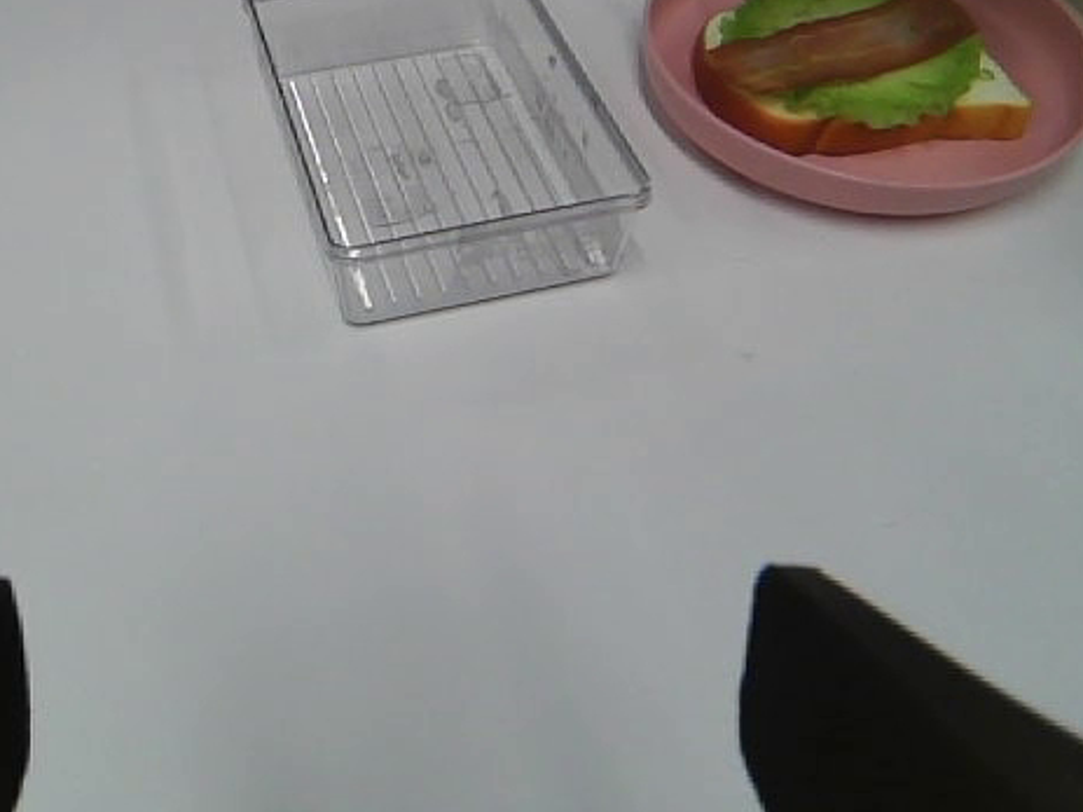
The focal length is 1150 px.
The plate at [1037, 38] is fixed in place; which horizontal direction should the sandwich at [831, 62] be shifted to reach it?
Right.
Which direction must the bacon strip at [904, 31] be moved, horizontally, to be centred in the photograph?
Left.
